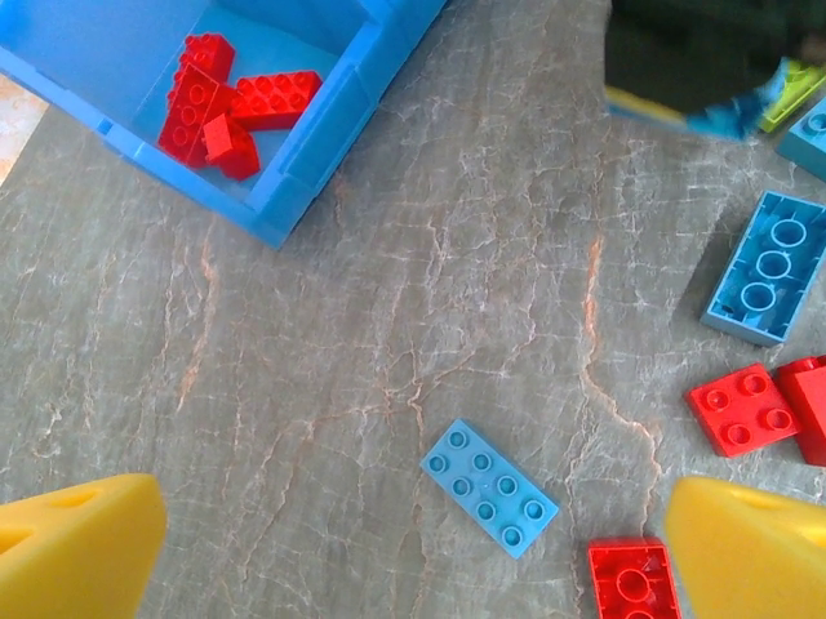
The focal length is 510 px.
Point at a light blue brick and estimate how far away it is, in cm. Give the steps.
Location: (506, 503)
Edge pixels: (439, 440), (538, 534)
Span in the image = √((538 - 439)² + (534 - 440)²) = 137 px
Physical span ≈ 6.3 cm
Depth = focal length × physical span / span in the image = 510 × 6.3 / 137 = 23.5 cm
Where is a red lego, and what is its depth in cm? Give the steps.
Location: (744, 413)
Edge pixels: (727, 375), (756, 448)
Span in the image = √((756 - 727)² + (448 - 375)²) = 79 px
Physical span ≈ 3.2 cm
Depth = focal length × physical span / span in the image = 510 × 3.2 / 79 = 20.7 cm
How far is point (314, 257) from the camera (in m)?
0.33
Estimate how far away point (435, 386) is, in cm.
28.5
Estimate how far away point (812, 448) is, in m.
0.21
